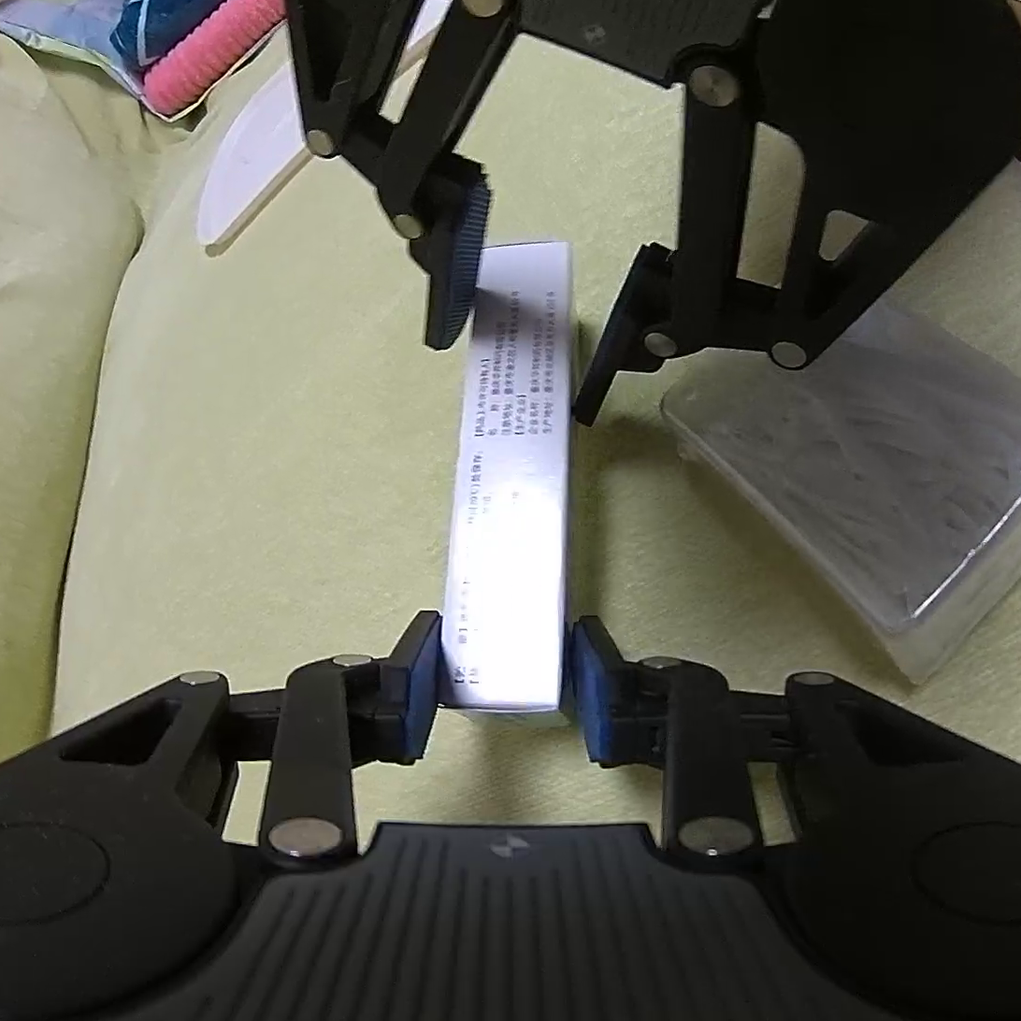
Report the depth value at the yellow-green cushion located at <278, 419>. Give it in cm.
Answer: Depth: 29.4cm.
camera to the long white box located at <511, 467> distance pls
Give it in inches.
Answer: I'd say 5.9in.
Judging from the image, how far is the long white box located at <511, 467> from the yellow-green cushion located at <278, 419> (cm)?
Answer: Just about 17.8cm.
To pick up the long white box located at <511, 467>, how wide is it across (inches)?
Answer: Something like 1.0in.
